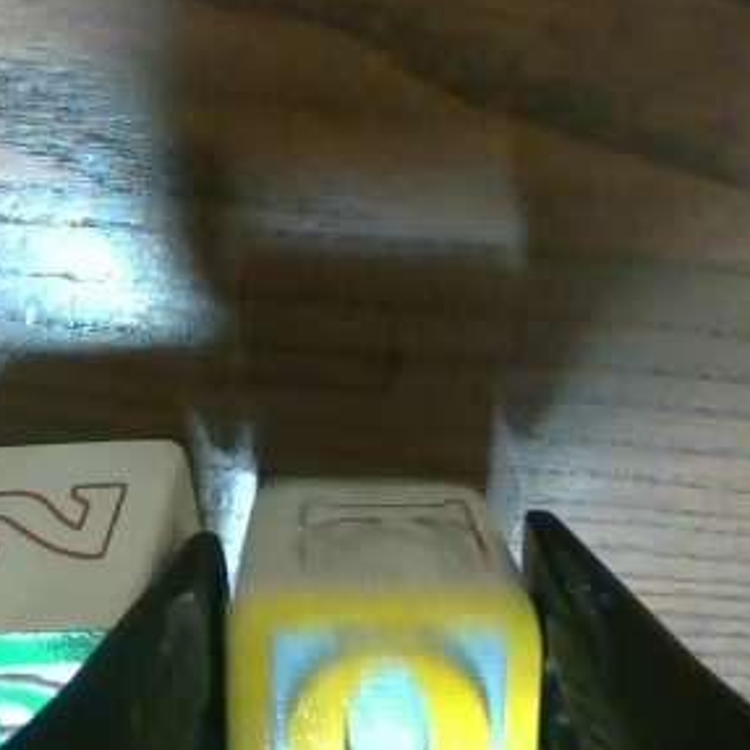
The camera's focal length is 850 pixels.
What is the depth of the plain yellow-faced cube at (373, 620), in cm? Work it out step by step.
True size ≈ 2.9 cm
Opposite edges: (231, 620), (534, 620)
Size in the image = 534 - 231 = 303 px
Depth = focal length × true size / size in the image = 850 × 2.9 / 303 = 8.1 cm
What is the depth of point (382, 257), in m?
0.10
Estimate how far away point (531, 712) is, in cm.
8.1
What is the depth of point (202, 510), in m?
0.11
